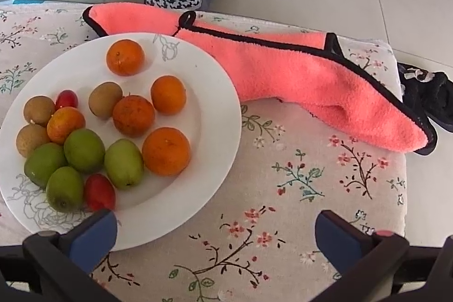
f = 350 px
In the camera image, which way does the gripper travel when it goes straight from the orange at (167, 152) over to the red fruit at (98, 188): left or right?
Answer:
left
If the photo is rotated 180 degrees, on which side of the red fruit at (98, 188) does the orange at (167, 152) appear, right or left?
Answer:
left
